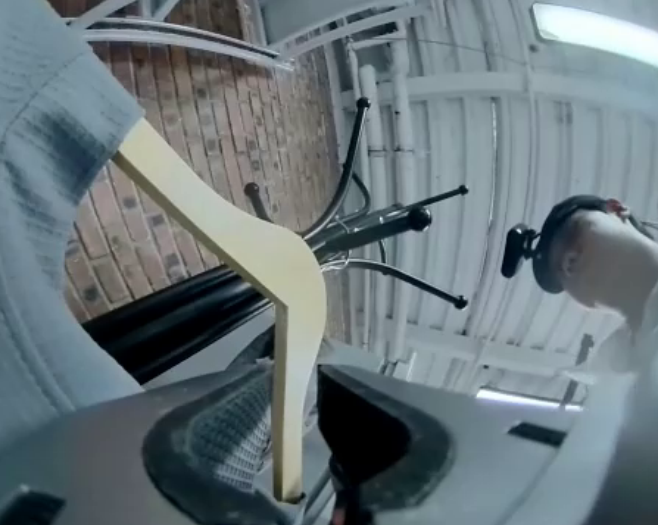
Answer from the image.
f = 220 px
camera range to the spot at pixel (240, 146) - 0.7 meters
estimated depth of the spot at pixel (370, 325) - 1.8 meters
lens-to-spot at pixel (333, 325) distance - 1.6 meters
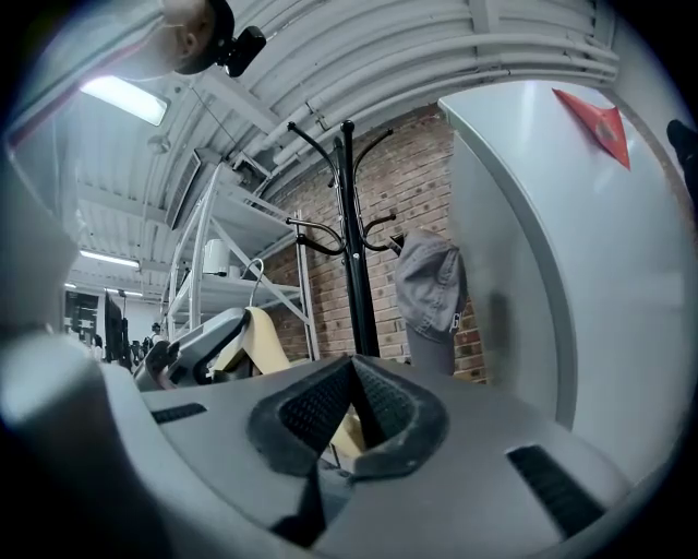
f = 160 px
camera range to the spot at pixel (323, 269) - 1.0 meters
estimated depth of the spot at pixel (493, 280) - 0.3 meters
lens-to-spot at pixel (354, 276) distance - 0.4 meters
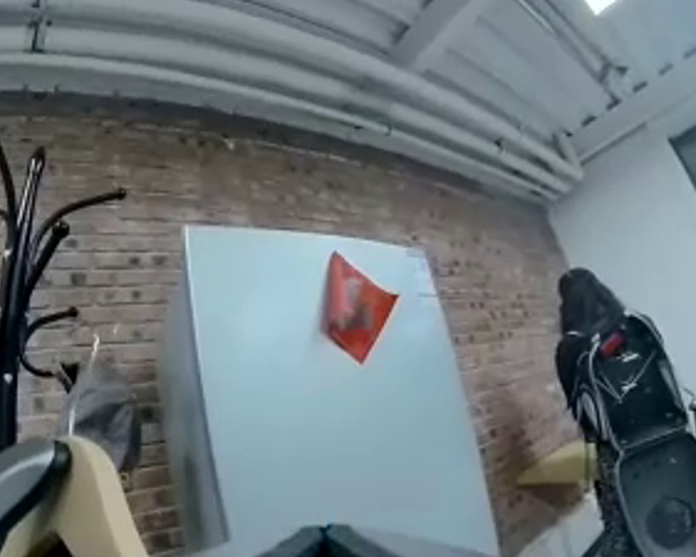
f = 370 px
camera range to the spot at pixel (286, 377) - 0.5 meters
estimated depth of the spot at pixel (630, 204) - 2.6 meters
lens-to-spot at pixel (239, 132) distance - 1.6 meters
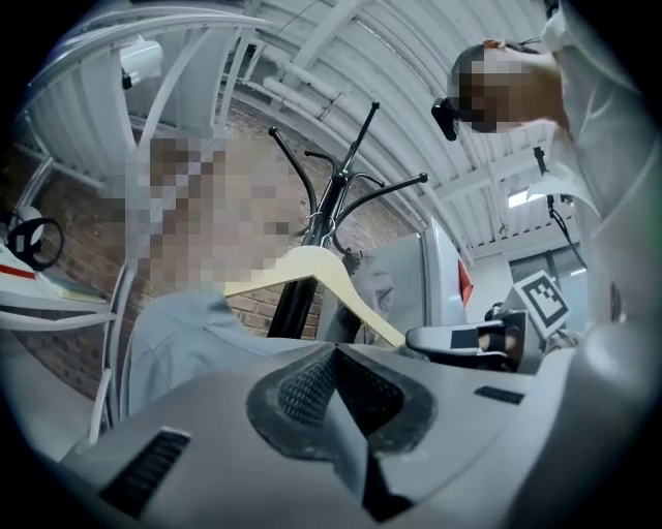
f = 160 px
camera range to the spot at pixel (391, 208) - 1.6 meters
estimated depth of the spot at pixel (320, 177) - 1.1 meters
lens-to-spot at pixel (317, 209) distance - 0.3 meters
